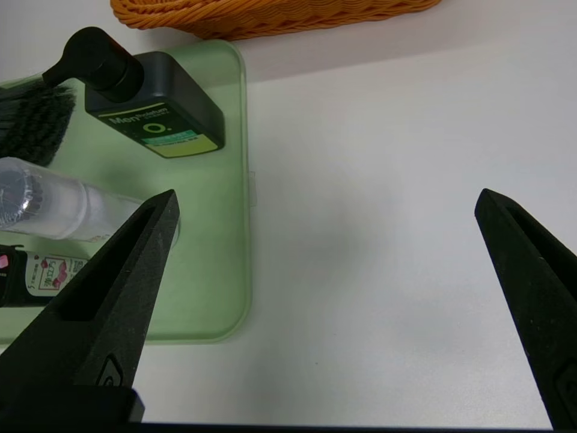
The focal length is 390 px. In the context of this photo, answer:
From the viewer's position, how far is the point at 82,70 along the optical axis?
222 millimetres

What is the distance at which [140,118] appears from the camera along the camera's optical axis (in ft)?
0.889

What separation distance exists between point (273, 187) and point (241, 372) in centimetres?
15.1

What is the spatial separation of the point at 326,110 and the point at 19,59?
354 millimetres

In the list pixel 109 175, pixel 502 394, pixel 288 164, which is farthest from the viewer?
pixel 109 175

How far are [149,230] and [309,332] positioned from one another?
224mm

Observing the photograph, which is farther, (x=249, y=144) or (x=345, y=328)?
(x=249, y=144)

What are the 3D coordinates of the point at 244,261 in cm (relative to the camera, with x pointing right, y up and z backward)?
(-3.6, -3.7, -32.0)

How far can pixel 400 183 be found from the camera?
0.306 m

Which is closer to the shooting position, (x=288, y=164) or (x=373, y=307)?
(x=373, y=307)

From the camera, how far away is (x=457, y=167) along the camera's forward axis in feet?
0.977

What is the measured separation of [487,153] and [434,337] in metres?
0.144

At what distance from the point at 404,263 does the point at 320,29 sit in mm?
220

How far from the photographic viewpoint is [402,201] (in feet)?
0.992

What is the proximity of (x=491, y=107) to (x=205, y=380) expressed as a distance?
312mm

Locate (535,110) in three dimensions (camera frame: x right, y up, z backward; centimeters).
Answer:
(18.8, 8.0, -29.3)

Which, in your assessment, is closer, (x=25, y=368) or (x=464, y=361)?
(x=25, y=368)

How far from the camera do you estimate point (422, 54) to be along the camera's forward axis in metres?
0.323

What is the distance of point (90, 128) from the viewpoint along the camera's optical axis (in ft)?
1.263

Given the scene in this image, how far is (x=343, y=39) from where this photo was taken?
34.3cm

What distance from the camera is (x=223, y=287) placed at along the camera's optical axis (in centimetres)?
32.0

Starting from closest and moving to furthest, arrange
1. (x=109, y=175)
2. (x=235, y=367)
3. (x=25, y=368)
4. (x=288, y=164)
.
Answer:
(x=25, y=368) → (x=235, y=367) → (x=288, y=164) → (x=109, y=175)

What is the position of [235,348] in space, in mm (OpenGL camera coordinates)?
(-42, -105, -310)
